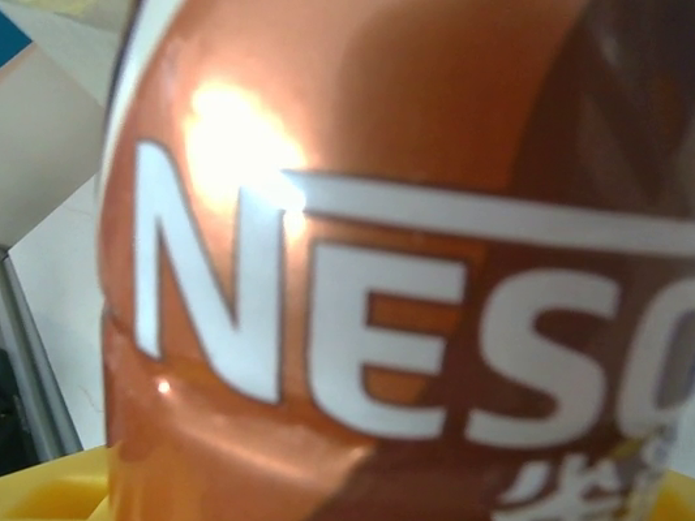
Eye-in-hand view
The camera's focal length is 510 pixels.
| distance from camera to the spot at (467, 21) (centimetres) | 4.3 |
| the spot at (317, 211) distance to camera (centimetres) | 4.5 |
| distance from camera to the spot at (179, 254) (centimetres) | 4.8 |
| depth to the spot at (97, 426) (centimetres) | 37.6 |
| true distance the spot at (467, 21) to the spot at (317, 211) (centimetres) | 2.0 |
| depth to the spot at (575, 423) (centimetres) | 4.6 |
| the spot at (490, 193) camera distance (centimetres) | 4.4 |
